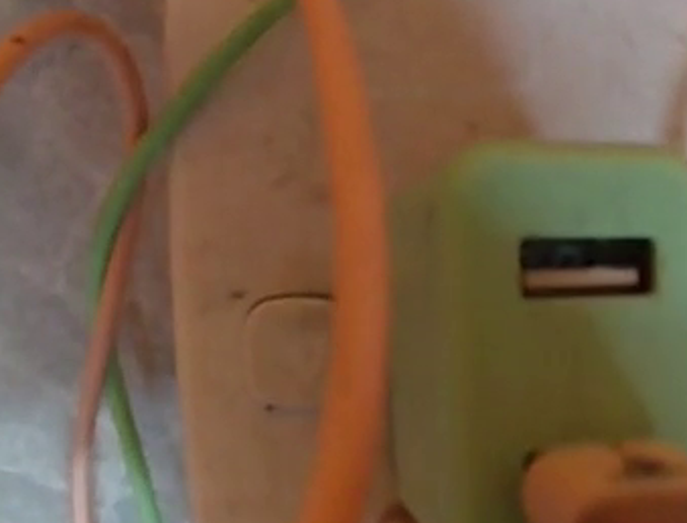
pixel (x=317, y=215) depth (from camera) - 11.9 centimeters.
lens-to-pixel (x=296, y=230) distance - 11.9 centimeters.
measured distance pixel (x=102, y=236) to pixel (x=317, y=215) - 4.8 centimeters.
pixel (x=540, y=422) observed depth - 7.2 centimeters.
